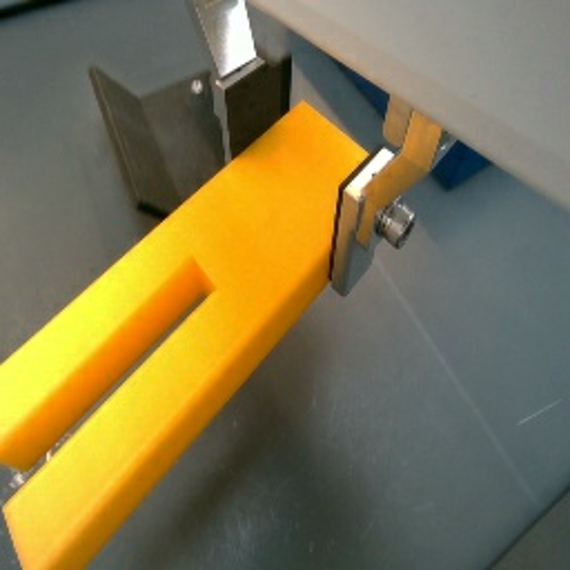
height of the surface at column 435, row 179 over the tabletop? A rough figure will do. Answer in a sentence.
Its height is 0 inches.
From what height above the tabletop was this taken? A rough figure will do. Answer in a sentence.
It's 7 inches up.
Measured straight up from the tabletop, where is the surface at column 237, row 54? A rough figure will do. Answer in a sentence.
Its height is 4 inches.
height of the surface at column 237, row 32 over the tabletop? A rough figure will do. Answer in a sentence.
Its height is 4 inches.
